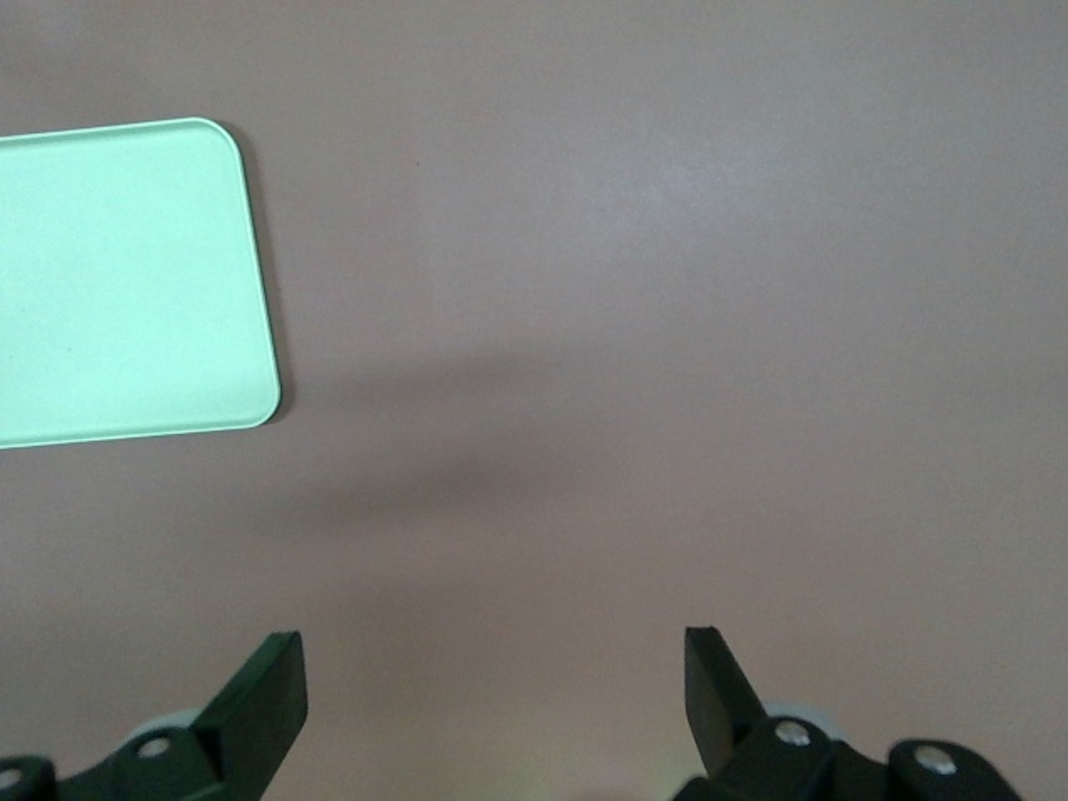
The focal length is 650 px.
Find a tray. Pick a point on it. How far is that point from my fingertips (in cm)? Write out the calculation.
Where the fingertips would meet: pixel (495, 638), depth ≈ 16.4 cm
Tray: pixel (136, 329), depth ≈ 57.4 cm
Forward = object depth - fingertip depth = 57.4 - 16.4 = 41.0 cm
Right of the fingertips ≈ -35.0 cm
Down from the fingertips ≈ -12.6 cm
Distance = sqrt(forward^2 + right^2 + down^2) = sqrt(41.0^2 + (-35.0)^2 + (-12.6)^2) = 55.4 cm
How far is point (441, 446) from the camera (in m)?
0.590
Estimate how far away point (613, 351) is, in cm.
56.7
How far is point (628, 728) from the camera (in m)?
0.641
